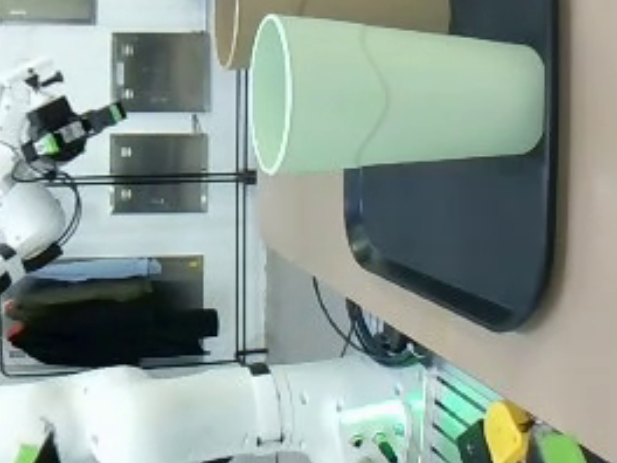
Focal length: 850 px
[request] How much length does the mint cup @ [349, 94] have? Reply in plain English.
[reply] It comes to about 17.1 cm.
[request] What's the depth to the mint cup @ [349, 94]? Reply in plain English.
[reply] Around 42.4 cm.
[request] Would you mind estimating how wide the mint cup @ [349, 94] is? Reply in plain English.
[reply] Approximately 7.1 cm.
